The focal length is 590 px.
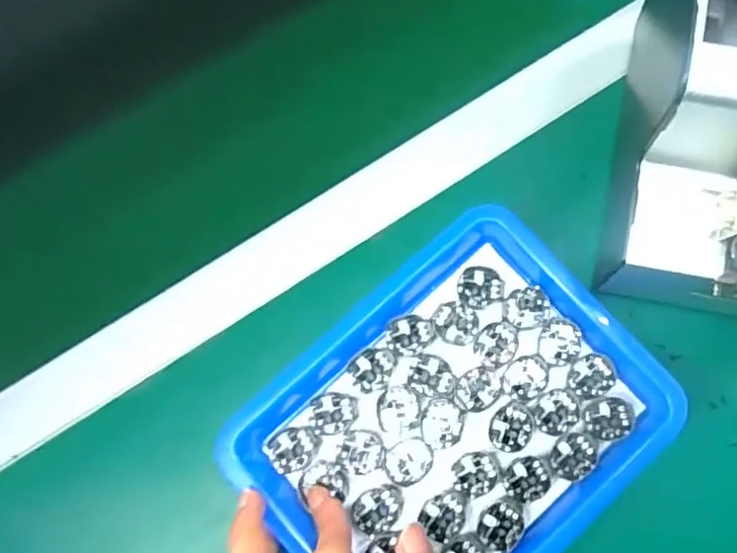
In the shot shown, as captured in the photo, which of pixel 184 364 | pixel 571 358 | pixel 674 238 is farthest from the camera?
pixel 184 364

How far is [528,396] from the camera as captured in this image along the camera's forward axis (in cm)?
32.9

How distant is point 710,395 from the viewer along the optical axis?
0.32 m

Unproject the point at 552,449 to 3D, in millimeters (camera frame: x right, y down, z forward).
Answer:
(104, 99, 319)

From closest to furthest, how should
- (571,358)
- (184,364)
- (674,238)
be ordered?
1. (674,238)
2. (571,358)
3. (184,364)

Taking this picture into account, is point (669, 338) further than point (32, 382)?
No

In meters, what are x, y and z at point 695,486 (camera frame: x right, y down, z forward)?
(0.190, 0.123, 0.312)

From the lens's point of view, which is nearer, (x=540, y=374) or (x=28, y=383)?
(x=540, y=374)

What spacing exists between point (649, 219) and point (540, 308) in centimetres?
9.0

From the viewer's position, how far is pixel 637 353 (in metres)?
0.32

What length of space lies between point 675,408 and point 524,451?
0.09 metres

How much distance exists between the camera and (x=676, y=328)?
33.6cm

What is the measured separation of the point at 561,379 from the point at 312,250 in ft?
0.60

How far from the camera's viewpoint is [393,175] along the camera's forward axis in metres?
0.41

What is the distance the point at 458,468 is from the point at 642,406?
0.368 feet

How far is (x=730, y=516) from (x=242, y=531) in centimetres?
26.8

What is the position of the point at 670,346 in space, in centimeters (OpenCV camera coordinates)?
(18.4, 4.3, 33.1)

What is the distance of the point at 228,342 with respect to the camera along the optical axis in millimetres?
387

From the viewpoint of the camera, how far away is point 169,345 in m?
0.41

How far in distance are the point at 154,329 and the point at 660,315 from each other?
319 millimetres

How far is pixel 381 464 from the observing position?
33.7 cm

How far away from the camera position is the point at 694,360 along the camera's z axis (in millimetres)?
326
